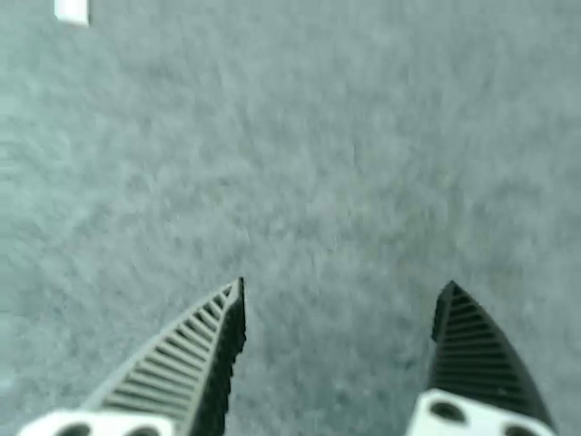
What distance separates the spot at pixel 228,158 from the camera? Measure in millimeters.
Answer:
roughly 190 mm
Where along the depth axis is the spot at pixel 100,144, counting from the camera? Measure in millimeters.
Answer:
roughly 190 mm
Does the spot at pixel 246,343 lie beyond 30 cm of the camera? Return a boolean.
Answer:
false
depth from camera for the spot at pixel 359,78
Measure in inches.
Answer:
roughly 8.4 in
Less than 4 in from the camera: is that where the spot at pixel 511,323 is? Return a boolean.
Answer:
false
